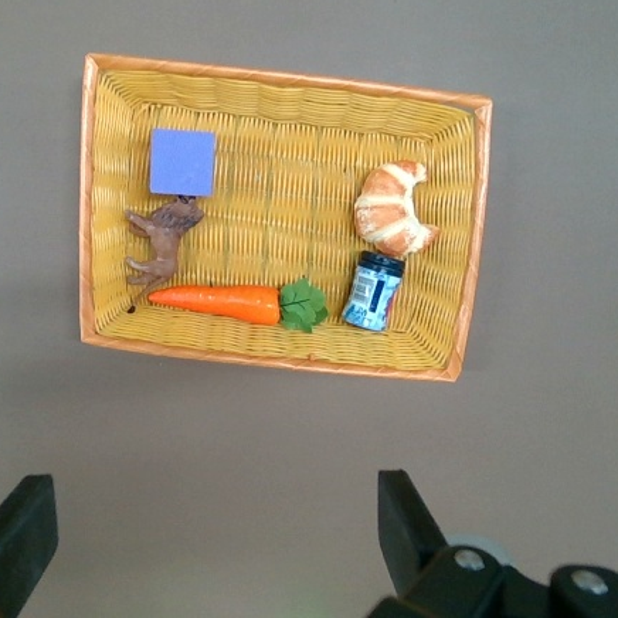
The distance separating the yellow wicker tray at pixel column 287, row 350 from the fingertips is 16.0 in.
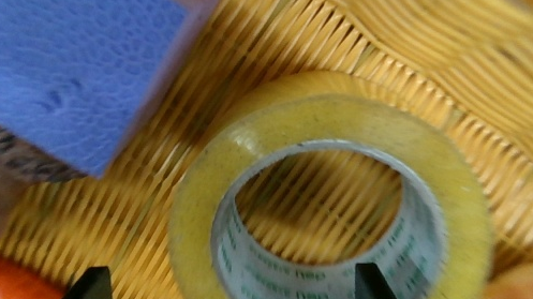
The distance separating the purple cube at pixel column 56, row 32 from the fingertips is 4.3 in.
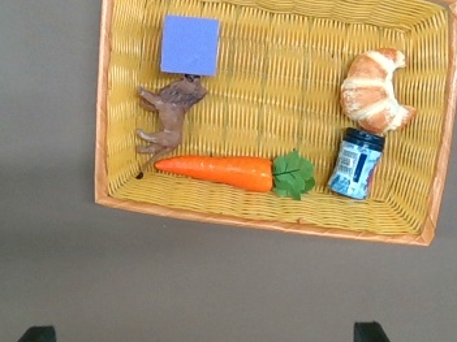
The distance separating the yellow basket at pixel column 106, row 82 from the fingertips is 16.6 in.
